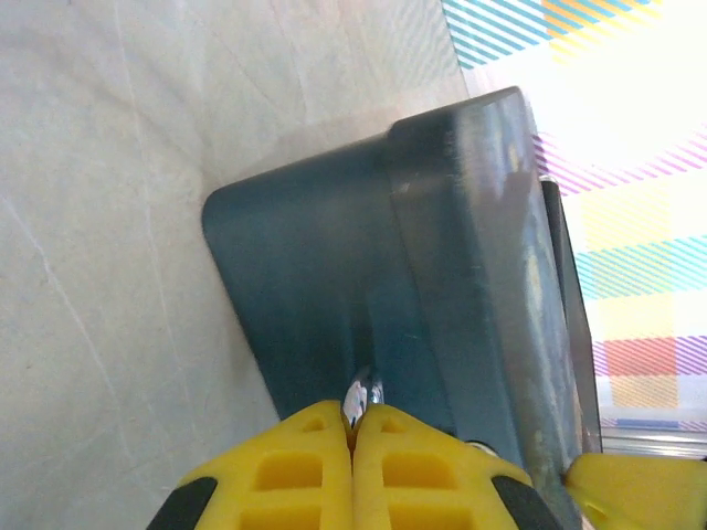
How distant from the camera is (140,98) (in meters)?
0.11

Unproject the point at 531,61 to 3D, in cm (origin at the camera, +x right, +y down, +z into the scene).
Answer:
(17.7, -19.7, 41.2)

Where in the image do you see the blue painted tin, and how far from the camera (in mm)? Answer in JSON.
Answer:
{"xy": [331, 276], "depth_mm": 106}

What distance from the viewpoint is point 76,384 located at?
0.09m

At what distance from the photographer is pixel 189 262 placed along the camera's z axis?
4.59 inches

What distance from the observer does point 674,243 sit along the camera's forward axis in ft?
1.62

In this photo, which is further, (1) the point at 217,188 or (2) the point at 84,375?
(1) the point at 217,188

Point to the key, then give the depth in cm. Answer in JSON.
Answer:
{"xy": [362, 398], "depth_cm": 9.0}

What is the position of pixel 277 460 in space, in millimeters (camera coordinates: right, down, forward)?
(-11, 32, 70)

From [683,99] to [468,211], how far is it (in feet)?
1.46

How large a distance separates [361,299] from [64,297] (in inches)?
2.53

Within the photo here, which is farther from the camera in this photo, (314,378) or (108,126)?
(314,378)

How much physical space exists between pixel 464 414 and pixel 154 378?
0.08 metres

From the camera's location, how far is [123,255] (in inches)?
3.97

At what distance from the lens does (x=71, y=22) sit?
97 millimetres

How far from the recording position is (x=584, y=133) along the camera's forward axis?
0.44 m

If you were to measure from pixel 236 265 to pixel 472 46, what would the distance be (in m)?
0.40

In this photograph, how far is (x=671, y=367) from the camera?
0.63 metres

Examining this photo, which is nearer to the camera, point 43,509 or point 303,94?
point 43,509
